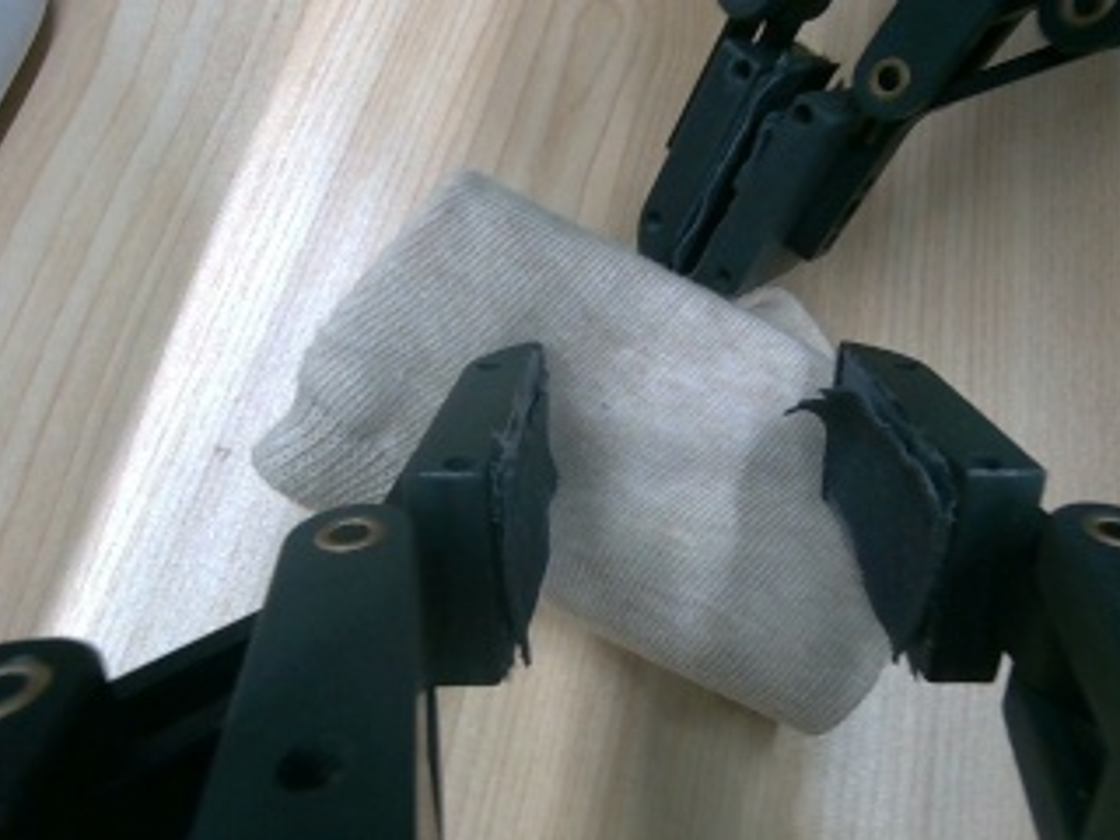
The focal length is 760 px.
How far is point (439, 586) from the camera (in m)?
0.075
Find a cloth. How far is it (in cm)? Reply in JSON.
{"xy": [701, 558], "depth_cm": 10.4}
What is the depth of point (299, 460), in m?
0.094
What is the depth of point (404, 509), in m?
0.074
